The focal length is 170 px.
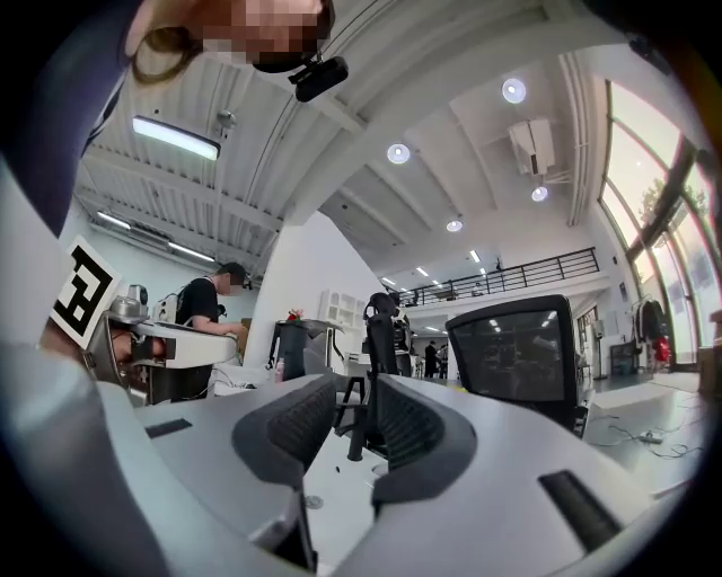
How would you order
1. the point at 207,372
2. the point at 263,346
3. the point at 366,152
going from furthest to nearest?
1. the point at 263,346
2. the point at 366,152
3. the point at 207,372

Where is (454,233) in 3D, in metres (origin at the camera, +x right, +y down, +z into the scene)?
(3.489, -2.111, 5.539)

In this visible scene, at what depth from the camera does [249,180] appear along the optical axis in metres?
1.699

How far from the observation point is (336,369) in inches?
66.78

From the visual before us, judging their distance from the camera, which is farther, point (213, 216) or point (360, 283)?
point (360, 283)

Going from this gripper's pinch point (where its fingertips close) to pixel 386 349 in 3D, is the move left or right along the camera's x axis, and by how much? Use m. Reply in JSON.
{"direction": "right", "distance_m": 0.143}

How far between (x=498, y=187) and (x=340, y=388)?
6.458 meters

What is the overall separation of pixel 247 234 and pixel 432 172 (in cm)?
510.7

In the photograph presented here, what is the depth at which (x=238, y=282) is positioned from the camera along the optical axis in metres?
1.046

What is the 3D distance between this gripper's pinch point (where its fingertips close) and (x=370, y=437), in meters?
0.905

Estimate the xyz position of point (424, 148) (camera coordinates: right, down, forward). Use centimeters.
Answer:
(174.8, -377.2, 351.4)

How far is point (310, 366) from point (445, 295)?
18.111ft

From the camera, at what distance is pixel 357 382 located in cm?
107.9

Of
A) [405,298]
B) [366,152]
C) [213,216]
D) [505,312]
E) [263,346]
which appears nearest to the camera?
[505,312]

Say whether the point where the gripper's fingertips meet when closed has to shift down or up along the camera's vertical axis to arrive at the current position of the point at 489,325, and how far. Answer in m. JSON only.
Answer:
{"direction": "down", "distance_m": 0.056}

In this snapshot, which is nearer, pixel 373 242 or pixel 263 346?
pixel 263 346

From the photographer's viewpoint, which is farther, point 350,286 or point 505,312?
point 350,286

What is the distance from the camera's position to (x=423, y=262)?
6373mm

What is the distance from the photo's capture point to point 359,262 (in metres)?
3.947

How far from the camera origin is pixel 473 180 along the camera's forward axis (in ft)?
13.337

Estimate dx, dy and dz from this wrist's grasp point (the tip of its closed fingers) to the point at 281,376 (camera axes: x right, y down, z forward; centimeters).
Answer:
(-49.9, 51.1, 89.7)

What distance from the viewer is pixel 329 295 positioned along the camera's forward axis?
3063 millimetres

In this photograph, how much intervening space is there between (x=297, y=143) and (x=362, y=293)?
2971mm

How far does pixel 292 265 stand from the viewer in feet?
6.594

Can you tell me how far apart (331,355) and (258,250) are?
9.775ft

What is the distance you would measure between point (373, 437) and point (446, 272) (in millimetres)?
6198

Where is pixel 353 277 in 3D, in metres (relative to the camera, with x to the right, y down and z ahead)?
(-0.097, -0.307, 3.720)
